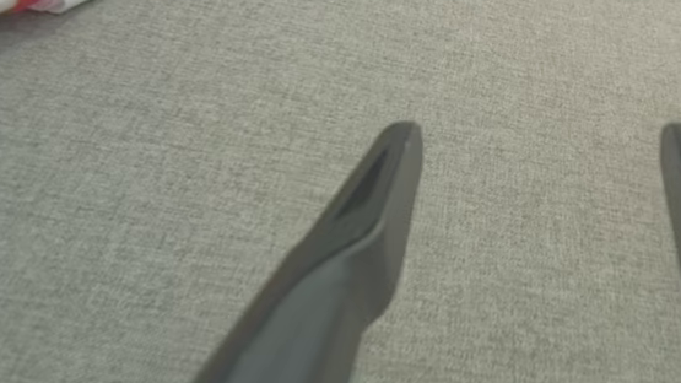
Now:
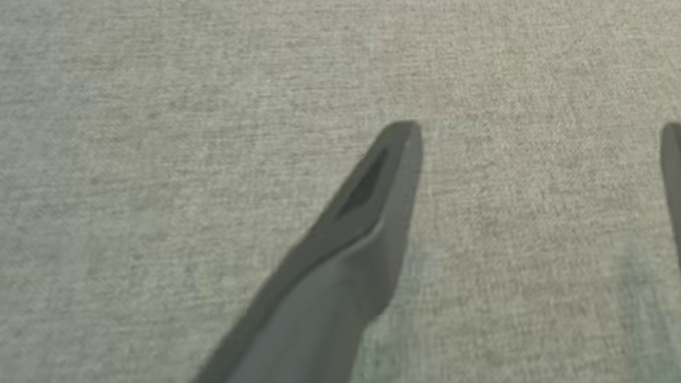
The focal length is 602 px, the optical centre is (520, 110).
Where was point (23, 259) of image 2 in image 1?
[348, 85]
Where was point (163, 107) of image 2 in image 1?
[418, 31]
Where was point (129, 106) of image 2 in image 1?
[399, 24]
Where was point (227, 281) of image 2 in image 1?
[456, 127]
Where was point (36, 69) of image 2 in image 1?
out of view
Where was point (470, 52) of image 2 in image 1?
[596, 52]
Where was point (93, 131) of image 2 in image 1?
[380, 32]
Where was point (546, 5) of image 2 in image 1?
[646, 39]
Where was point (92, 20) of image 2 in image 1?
out of view
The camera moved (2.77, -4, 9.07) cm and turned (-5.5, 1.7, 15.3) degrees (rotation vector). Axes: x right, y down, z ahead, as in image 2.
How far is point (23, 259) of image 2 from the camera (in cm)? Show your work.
Match in image 1: (348, 85)
Lens distortion: too large to triangulate
Depth: about 11.2 cm
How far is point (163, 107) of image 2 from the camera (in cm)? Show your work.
Match in image 1: (418, 31)
Lens distortion: small
With the camera's turn undone = (418, 31) rotated by (5.5, -1.7, -15.3) degrees = (373, 4)
Parallax in x = 373 - 163 = 210 px
Pixels from centre = 373 - 520 = -147 px
Depth = (focal length * move right - pixels from centre * move ahead) / parallax = (602 * 2.77 - (-147) * 9.07) / 210 = (1667.54 - (-1333.29)) / 210 = 3000.83 / 210 = 14.3 cm
